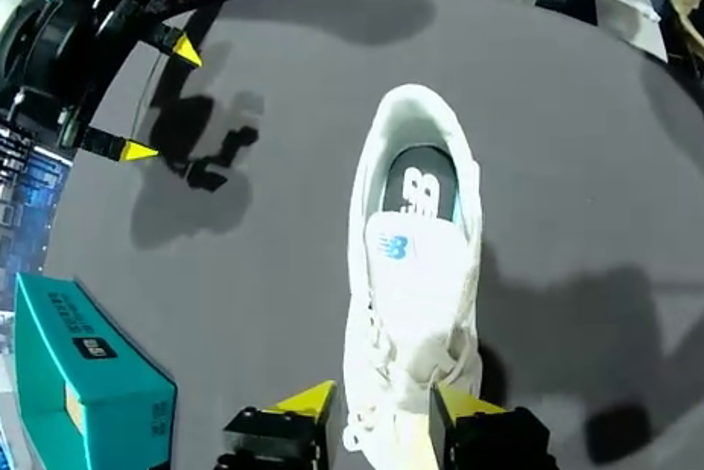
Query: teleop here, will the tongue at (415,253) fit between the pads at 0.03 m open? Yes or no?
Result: No.
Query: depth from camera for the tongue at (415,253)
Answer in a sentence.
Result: The depth of the tongue at (415,253) is 19 cm.
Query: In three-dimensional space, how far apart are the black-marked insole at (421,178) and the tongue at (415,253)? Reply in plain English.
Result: Straight-line distance, the black-marked insole at (421,178) to the tongue at (415,253): 8 cm.
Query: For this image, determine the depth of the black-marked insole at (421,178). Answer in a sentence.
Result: Seen from the camera, the black-marked insole at (421,178) lies at a depth of 24 cm.
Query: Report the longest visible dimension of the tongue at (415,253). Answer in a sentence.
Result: Physically, the tongue at (415,253) is about 10 cm in length.
